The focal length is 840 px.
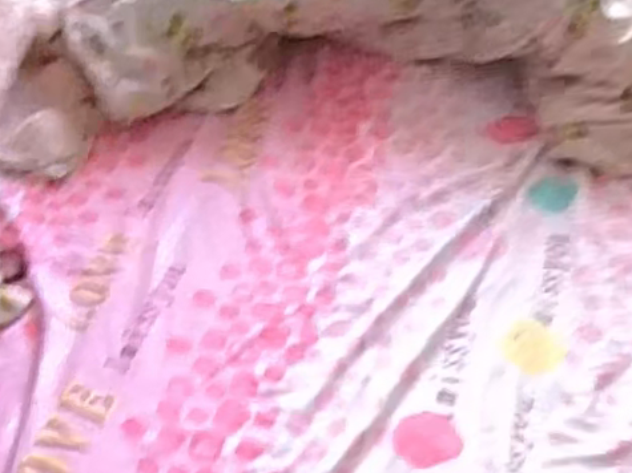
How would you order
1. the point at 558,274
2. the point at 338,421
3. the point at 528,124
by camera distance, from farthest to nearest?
the point at 528,124
the point at 558,274
the point at 338,421

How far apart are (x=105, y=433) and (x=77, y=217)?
1.301ft

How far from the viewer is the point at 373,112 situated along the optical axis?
1.52m

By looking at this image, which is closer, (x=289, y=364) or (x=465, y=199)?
(x=289, y=364)

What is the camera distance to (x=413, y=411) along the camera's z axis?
109.3 cm

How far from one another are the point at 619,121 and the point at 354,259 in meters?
0.48

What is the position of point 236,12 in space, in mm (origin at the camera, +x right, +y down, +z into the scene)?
(-138, -365, 1397)

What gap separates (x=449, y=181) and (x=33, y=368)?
71.6cm

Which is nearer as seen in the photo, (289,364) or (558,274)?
(289,364)

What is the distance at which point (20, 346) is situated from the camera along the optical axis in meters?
1.10

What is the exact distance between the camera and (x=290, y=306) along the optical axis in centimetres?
120.6

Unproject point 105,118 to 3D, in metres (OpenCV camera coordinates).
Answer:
(-0.375, -0.209, 1.459)

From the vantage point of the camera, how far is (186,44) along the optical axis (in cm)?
143.8

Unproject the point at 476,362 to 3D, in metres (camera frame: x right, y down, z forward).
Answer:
(0.202, 0.167, 1.159)

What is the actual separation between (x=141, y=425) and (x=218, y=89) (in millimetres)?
711

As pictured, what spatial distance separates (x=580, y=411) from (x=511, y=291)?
0.20 meters

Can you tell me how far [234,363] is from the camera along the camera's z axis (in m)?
1.13

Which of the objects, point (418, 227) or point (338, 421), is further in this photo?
point (418, 227)

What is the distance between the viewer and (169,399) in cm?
109.0

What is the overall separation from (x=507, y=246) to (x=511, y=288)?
8.3 cm

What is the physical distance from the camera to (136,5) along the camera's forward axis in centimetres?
137.4

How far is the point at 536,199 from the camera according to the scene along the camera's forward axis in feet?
4.54

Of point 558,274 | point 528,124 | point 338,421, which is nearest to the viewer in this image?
point 338,421
